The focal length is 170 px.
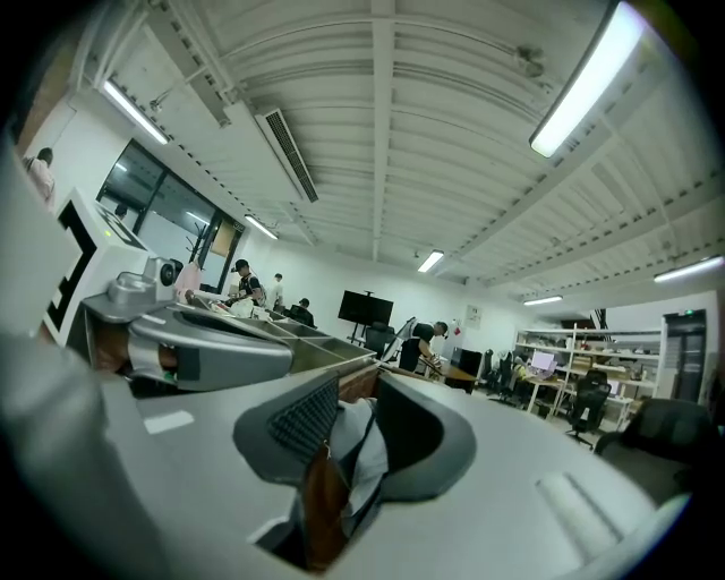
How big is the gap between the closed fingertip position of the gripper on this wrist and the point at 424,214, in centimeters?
276.3

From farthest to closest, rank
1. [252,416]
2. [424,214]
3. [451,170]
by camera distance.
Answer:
[424,214]
[451,170]
[252,416]

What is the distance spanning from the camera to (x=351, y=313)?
3.583 meters

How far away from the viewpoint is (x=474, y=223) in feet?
7.394

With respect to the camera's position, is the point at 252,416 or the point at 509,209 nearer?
the point at 252,416

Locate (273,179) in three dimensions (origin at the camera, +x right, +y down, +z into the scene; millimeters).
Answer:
(-1304, -1526, 2117)

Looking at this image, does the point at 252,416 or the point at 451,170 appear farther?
the point at 451,170

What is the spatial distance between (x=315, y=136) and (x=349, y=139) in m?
0.420

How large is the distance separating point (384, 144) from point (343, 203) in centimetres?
133.1

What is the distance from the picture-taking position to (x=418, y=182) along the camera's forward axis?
76.44 inches

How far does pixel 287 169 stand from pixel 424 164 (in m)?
1.736

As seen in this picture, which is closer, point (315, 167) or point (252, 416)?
point (252, 416)

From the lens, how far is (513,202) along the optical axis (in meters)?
1.617

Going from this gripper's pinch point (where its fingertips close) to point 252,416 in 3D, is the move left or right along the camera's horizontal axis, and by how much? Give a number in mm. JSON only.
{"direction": "left", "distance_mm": 38}

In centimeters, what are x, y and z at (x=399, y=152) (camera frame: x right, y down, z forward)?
(40.5, -146.2, 161.3)

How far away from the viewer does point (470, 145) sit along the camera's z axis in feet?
4.129

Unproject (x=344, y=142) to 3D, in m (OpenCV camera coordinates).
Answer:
(-0.202, -1.602, 1.610)

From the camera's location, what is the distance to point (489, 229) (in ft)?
7.072

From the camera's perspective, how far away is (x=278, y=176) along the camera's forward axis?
2.038 metres

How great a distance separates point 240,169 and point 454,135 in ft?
9.428

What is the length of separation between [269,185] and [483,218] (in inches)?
127.79

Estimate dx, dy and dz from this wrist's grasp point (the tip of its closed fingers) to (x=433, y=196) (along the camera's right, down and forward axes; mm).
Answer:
(955, -1230, 1965)

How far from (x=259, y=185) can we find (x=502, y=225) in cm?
367.6

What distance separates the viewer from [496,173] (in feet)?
4.618

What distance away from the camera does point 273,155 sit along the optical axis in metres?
1.697

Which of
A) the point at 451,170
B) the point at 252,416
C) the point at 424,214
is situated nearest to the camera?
the point at 252,416
